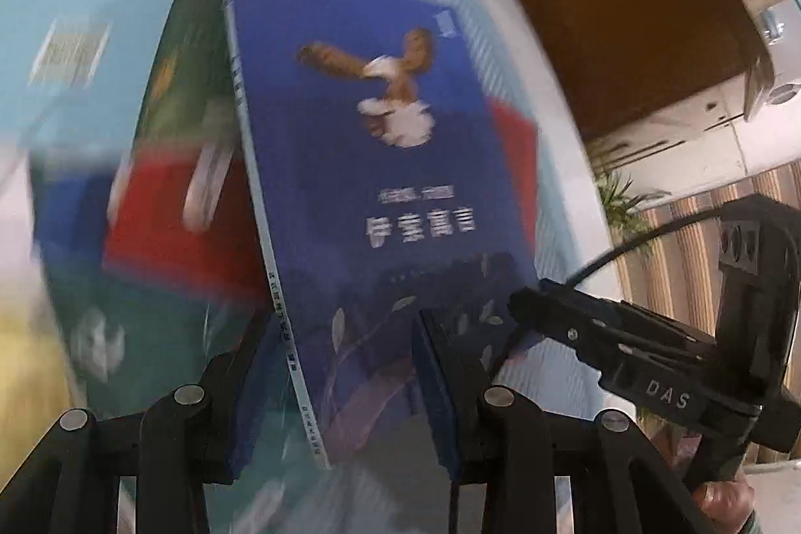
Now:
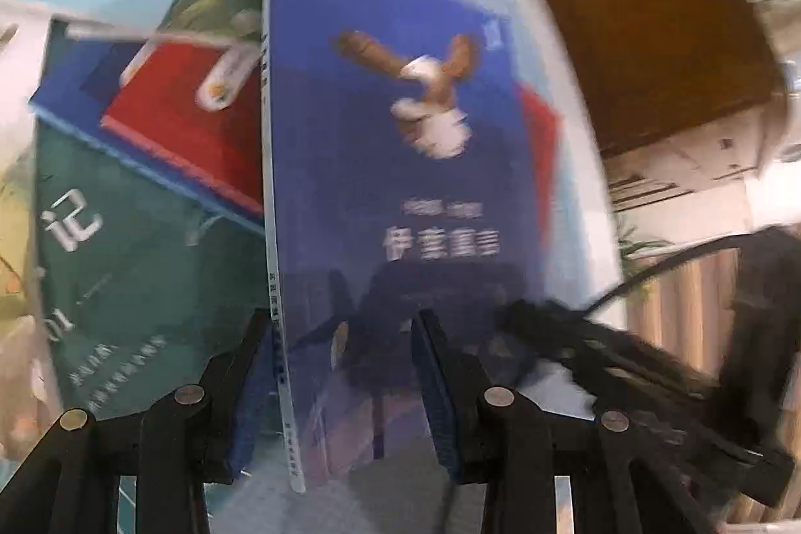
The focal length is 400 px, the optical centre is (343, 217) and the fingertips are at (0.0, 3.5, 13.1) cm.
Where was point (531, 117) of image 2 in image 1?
[494, 97]
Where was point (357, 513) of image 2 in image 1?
[376, 483]
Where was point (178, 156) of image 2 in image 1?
[183, 265]
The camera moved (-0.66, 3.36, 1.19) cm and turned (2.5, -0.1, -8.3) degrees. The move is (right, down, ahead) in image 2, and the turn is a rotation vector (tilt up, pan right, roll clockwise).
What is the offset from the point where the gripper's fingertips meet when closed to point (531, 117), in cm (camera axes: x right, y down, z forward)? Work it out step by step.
Same point in image 1: (494, 97)
Lens distortion: too large to triangulate
Estimated depth ≈ 23.6 cm
Right of the camera ≈ 12.3 cm
Down from the camera ≈ -6.6 cm
Offset = (right, down, depth) - fingertips = (12.3, -6.6, 23.6) - (0.0, 3.5, 13.1) = (12.3, -10.1, 10.5) cm
Is that point where the fingertips would close? no
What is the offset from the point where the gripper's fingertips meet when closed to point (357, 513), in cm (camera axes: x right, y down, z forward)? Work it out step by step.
Same point in image 1: (376, 483)
Lens distortion: too large to triangulate
Estimated depth ≈ 13.2 cm
Right of the camera ≈ 0.6 cm
Down from the camera ≈ 12.2 cm
Offset = (right, down, depth) - fingertips = (0.6, 12.2, 13.2) - (0.0, 3.5, 13.1) = (0.6, 8.7, 0.1) cm
Is that point where the fingertips would close? no
